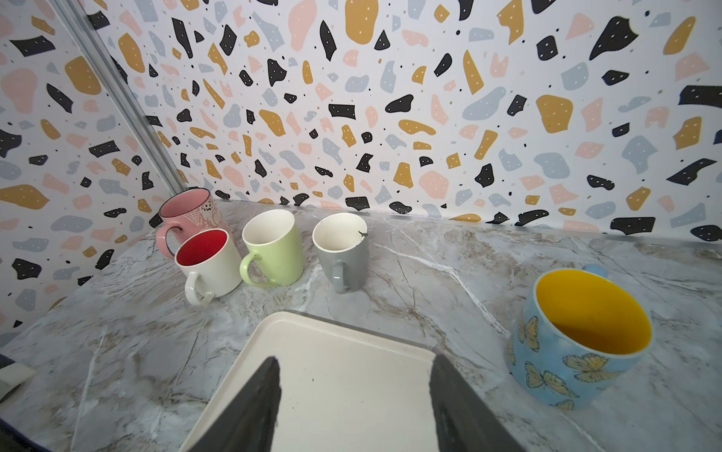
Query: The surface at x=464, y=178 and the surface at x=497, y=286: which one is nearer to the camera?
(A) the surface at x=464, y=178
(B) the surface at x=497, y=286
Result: B
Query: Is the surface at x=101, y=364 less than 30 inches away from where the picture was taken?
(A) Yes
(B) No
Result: A
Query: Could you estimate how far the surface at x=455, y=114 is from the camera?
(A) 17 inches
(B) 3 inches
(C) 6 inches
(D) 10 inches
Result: A
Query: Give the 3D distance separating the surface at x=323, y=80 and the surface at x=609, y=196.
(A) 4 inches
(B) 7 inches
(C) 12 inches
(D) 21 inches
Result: D
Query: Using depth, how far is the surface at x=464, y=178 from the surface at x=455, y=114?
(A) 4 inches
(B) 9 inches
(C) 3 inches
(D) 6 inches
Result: A
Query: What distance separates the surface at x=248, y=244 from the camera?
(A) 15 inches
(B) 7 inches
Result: A
